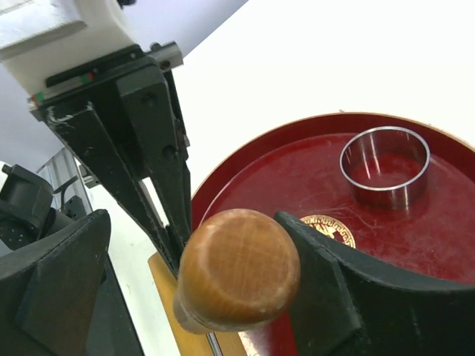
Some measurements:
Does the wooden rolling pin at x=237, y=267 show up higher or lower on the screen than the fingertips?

Lower.

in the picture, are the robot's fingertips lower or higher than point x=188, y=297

Higher.

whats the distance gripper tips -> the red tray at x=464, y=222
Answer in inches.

9.6 inches.

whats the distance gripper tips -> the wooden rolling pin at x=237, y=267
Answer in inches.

2.8 inches.

